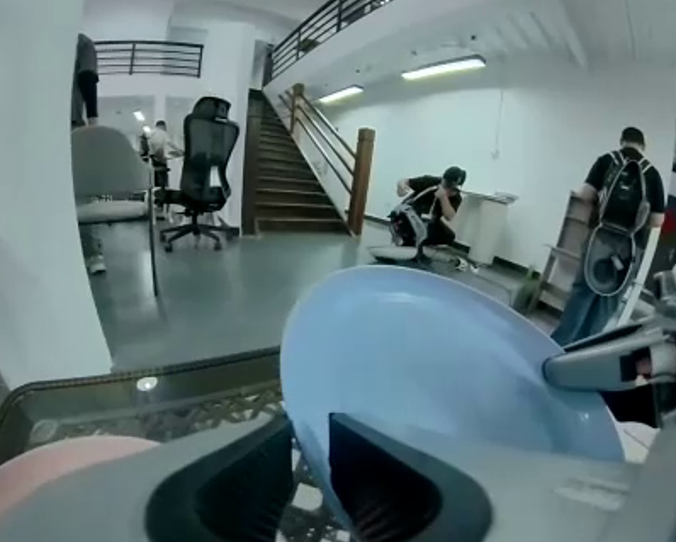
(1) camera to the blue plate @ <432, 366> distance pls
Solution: That's 160 mm.
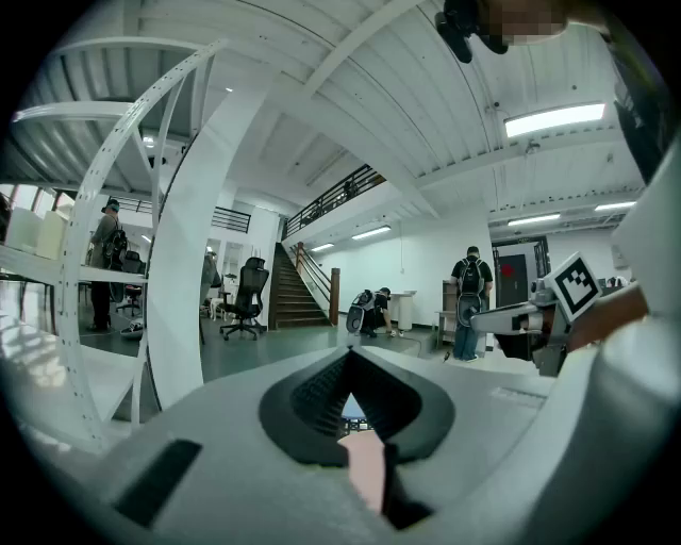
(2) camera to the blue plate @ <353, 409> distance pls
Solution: That's 437 mm.
